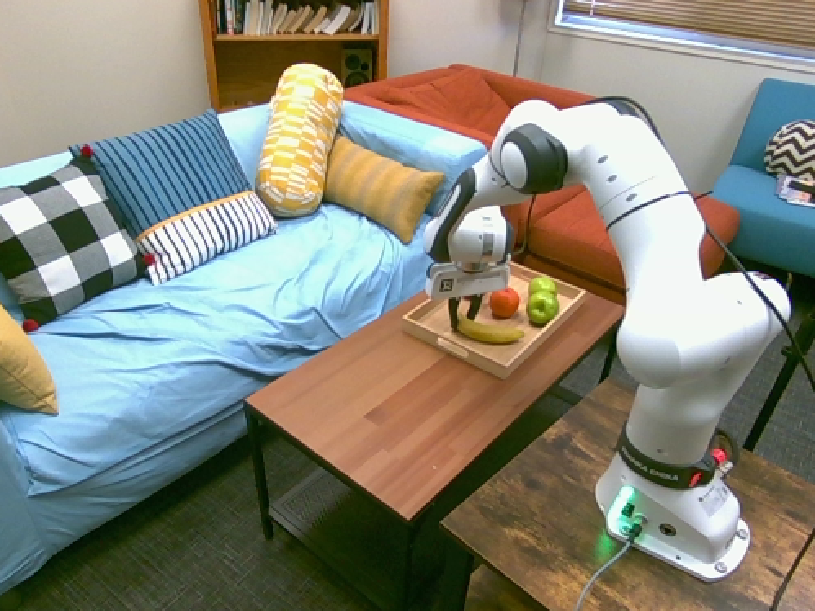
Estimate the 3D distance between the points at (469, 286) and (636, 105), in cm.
60.6
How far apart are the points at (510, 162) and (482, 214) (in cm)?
24.9
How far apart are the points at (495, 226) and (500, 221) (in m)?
0.02
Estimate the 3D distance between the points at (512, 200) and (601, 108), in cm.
24.7
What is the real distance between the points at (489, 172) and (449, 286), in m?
0.38
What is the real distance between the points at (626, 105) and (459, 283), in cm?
59.5
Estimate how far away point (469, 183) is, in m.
1.16
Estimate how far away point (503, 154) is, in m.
1.09
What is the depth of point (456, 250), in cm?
128.3
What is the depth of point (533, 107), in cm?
101.9
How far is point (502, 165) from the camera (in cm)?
109.8
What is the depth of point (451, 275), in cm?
144.2
